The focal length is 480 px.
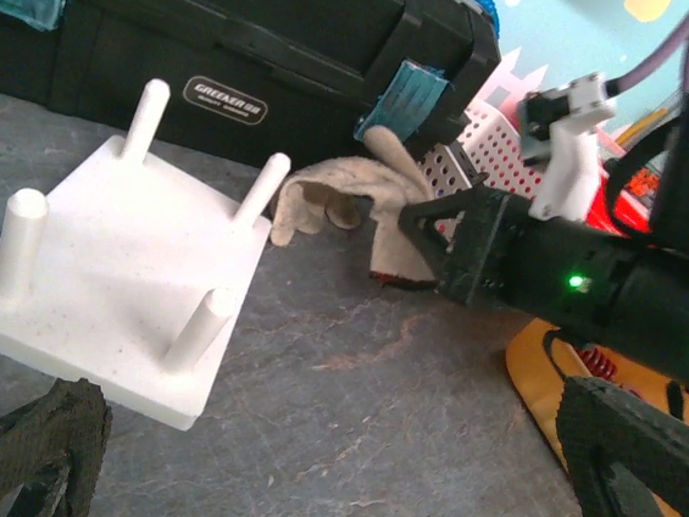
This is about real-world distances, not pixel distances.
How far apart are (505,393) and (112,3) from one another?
38.6 cm

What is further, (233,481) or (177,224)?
(177,224)

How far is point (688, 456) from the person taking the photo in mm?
65

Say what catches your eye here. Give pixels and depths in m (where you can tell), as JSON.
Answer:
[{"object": "orange tray", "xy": [535, 382], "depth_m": 0.376}, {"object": "glove", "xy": [334, 199]}, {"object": "red coil", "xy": [596, 361], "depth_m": 0.446}]

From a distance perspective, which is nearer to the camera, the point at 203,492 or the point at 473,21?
the point at 203,492

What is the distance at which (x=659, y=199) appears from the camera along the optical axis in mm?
194

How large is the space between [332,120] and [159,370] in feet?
0.77

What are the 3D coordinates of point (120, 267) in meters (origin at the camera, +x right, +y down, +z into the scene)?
(-0.120, 0.005, 0.250)

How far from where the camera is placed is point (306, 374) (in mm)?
291

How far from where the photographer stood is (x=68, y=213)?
0.25 meters

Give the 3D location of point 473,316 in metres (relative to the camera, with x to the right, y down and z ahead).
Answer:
(0.119, 0.053, 0.440)

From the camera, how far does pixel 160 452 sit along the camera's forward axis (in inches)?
8.48

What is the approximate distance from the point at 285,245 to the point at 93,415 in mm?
272

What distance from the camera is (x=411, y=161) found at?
0.37 m

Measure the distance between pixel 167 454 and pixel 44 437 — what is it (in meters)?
0.16

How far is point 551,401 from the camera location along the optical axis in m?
0.36

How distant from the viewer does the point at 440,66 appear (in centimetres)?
36.1

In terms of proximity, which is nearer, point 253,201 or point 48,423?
point 48,423
